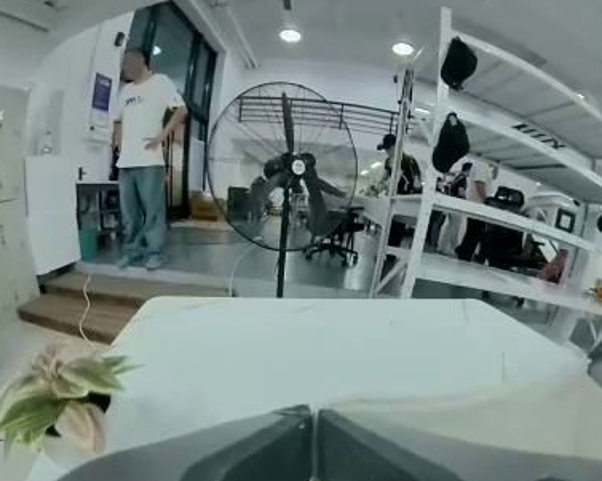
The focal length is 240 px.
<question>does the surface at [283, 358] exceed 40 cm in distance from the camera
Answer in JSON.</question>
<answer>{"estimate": false}</answer>
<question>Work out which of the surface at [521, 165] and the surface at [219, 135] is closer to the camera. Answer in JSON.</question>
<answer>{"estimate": "surface at [219, 135]"}</answer>
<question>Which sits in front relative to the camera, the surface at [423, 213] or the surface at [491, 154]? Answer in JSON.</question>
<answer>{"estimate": "surface at [423, 213]"}</answer>
